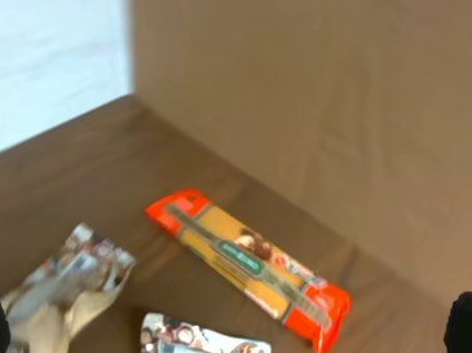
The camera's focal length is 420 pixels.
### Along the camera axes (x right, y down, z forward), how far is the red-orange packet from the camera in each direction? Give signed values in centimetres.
(9.5, 15.3, 51.8)

